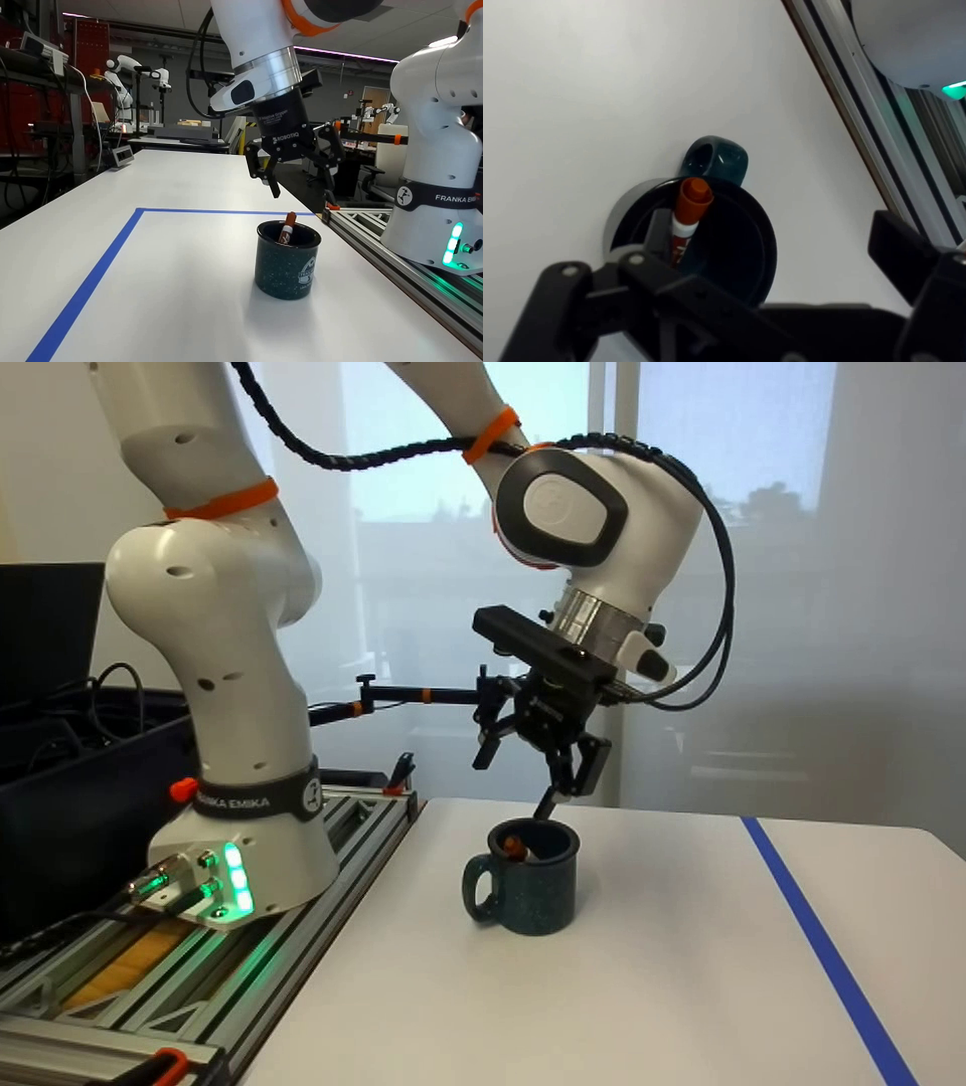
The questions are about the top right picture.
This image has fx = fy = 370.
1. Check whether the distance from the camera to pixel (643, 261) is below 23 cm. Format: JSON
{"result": true}
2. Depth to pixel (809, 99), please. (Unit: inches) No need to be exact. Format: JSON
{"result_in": 14}
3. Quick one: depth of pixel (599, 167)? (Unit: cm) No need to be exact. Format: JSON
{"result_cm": 28}
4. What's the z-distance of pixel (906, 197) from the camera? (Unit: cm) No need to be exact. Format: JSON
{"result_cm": 38}
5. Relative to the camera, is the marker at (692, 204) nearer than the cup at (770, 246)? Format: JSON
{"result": true}
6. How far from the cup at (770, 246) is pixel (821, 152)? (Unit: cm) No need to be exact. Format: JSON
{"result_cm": 16}
